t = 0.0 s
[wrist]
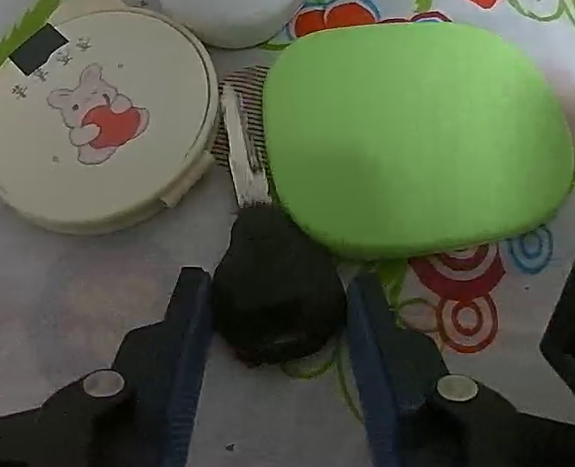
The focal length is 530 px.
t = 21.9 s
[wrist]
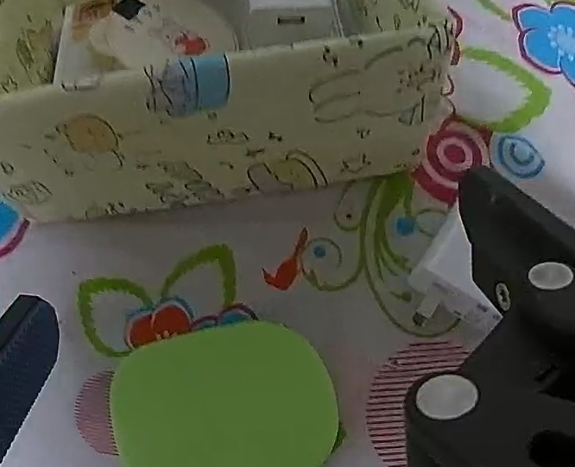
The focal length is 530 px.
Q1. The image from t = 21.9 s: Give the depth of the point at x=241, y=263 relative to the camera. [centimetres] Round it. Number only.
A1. 24

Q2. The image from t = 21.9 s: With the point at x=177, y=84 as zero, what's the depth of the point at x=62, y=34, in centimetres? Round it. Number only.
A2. 11

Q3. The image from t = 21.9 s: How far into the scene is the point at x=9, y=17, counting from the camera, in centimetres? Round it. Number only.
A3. 21

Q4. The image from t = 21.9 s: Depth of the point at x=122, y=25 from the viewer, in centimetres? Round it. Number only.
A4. 25

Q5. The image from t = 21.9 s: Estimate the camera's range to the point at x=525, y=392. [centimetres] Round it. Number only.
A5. 6

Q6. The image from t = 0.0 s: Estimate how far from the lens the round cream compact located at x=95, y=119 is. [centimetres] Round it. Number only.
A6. 14

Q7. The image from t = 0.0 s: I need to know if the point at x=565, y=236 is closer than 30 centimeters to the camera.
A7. yep

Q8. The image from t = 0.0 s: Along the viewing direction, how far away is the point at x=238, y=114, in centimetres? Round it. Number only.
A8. 15

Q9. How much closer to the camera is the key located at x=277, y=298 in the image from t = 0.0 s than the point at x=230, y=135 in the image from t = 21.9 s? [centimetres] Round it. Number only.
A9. 8

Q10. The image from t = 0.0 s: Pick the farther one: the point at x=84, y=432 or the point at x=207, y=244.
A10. point at x=207, y=244

